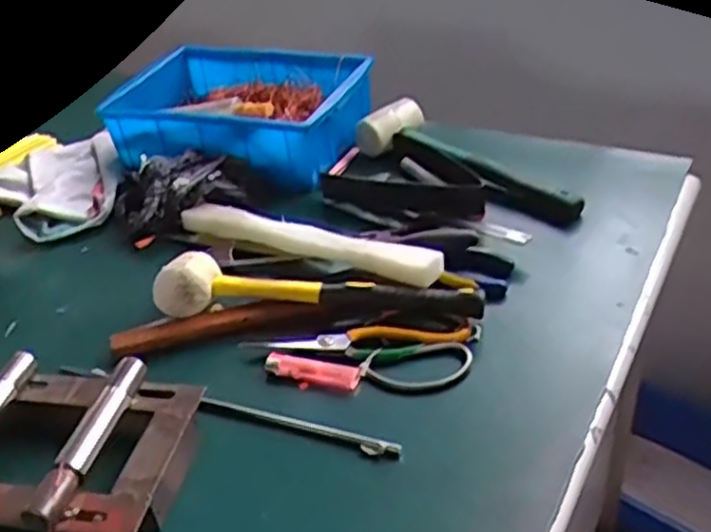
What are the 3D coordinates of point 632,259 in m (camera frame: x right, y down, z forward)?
(0.257, -0.006, 0.685)

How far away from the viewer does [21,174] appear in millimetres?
915

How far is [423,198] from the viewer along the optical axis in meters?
0.777

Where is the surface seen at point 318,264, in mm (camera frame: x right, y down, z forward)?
(-36, -1, 727)

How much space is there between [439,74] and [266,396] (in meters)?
0.938

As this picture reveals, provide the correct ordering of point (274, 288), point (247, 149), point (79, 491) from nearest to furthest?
point (79, 491)
point (274, 288)
point (247, 149)

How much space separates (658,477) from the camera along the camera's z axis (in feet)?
4.706

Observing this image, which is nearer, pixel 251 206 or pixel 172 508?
pixel 172 508

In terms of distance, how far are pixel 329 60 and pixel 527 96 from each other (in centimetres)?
38.3

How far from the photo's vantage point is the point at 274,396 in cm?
59.1

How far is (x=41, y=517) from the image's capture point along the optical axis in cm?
45.5

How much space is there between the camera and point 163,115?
0.875 meters

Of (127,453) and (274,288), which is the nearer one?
(127,453)

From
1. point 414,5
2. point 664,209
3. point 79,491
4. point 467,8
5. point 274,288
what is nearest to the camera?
point 79,491

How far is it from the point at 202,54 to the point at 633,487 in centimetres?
114.0

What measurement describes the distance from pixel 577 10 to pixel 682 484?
0.986 meters

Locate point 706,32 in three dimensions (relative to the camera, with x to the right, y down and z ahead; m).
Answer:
(0.278, -0.185, 0.585)

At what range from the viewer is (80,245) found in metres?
0.808

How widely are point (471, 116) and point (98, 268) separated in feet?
2.629

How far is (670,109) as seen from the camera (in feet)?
2.544

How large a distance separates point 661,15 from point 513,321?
0.315 m

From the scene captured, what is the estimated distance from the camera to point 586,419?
0.550 metres

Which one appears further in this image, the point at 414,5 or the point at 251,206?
the point at 414,5
